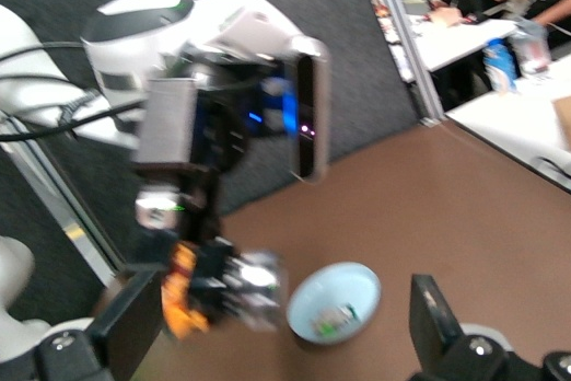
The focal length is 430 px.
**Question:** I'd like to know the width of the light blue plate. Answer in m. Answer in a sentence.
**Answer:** The span of the light blue plate from edge to edge is 0.181 m.

